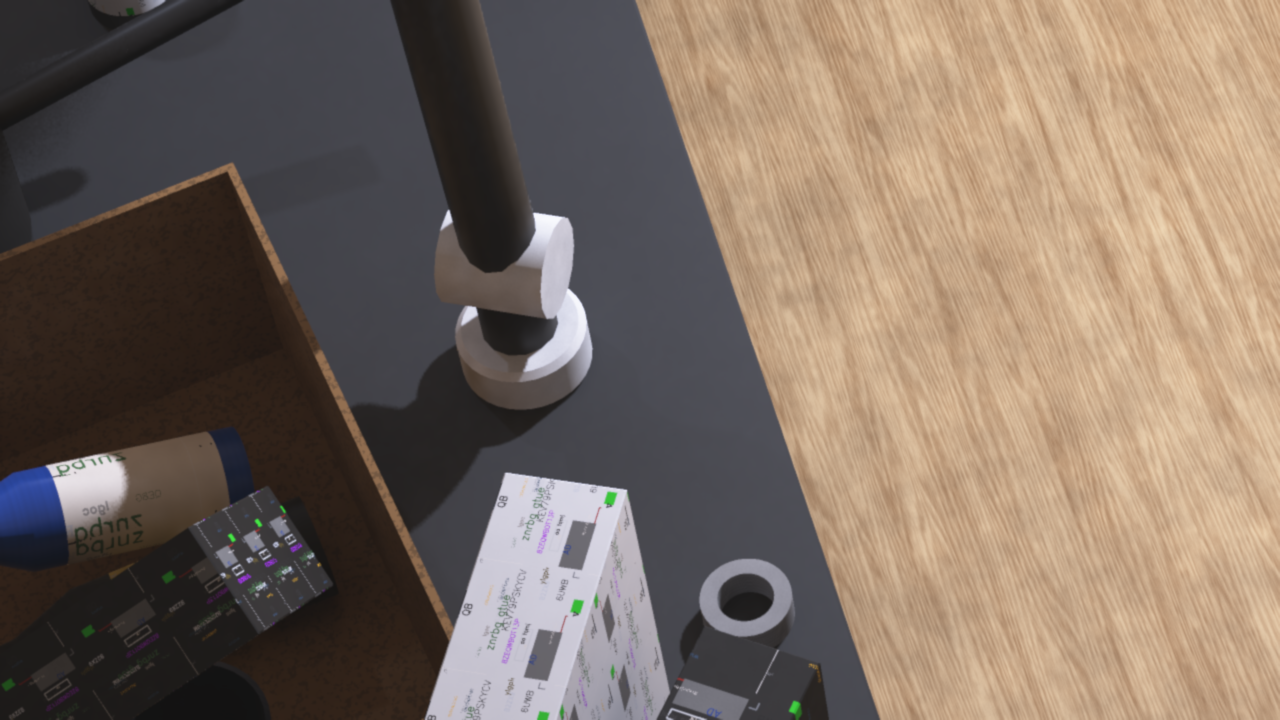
Need depth of the surface at 128,552 from the camera.
Answer: 2.37 m
Say the depth of the surface at 850,140.
Answer: 3.30 m
Taking depth into account, what's the distance between the surface at 204,225 and the surface at 157,243?
Answer: 0.03 m
the depth at the surface at 474,206?
Answer: 2.27 m
Distance between the surface at 1,500 and the surface at 474,206 please
Answer: 0.31 m
